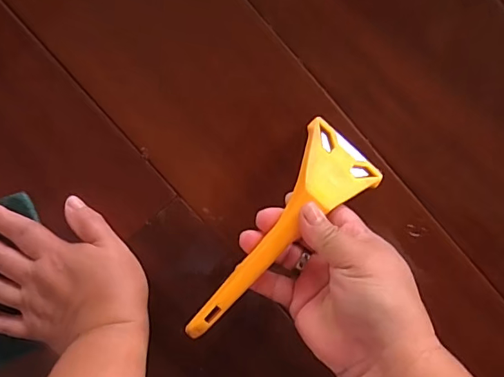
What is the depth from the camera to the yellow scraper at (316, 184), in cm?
29.5
